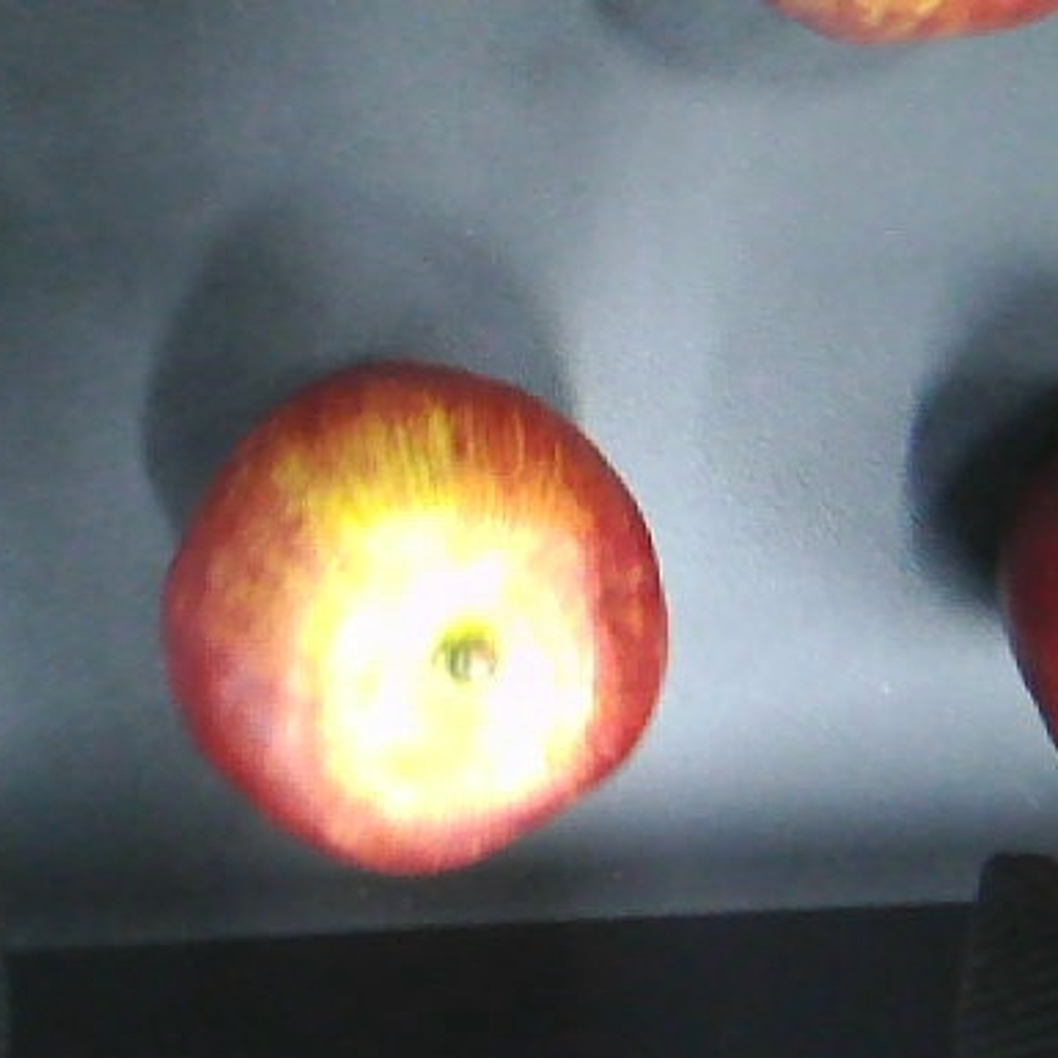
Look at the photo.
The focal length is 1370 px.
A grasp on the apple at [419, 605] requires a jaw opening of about 2.7 inches.
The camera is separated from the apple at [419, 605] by 6.6 inches.
